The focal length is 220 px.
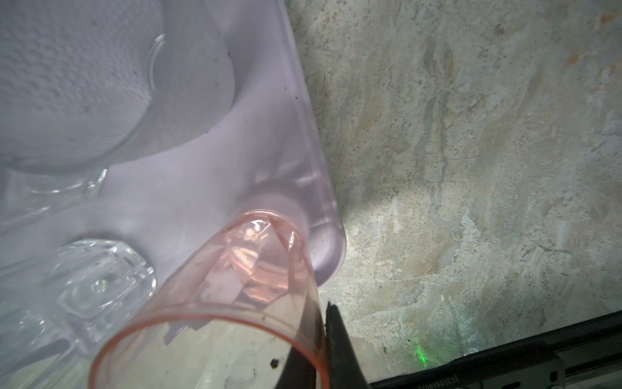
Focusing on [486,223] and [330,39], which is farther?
[486,223]

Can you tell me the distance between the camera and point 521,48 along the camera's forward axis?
130 millimetres

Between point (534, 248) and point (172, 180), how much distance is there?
25.6cm

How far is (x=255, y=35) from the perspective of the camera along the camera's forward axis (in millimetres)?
120

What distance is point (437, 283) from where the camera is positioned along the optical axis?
6.49 inches

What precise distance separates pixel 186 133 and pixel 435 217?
16.9cm

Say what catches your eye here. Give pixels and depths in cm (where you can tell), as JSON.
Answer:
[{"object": "tray", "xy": [269, 141], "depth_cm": 13.4}, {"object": "pink glass", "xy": [256, 269]}]

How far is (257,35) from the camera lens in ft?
0.39

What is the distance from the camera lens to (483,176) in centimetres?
14.7

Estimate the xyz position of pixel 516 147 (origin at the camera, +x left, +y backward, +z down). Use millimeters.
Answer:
(-130, -144, -27)

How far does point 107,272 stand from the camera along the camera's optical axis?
0.15 m

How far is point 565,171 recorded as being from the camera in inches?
5.86

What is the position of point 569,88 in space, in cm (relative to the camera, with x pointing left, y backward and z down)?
(-15.7, -13.7, -6.1)

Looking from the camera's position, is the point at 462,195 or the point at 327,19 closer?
the point at 327,19

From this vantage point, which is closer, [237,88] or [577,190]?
[237,88]

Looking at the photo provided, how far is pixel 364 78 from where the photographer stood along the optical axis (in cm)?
13.0

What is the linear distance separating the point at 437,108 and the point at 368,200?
0.225 feet

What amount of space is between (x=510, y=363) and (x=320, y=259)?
18.1 cm
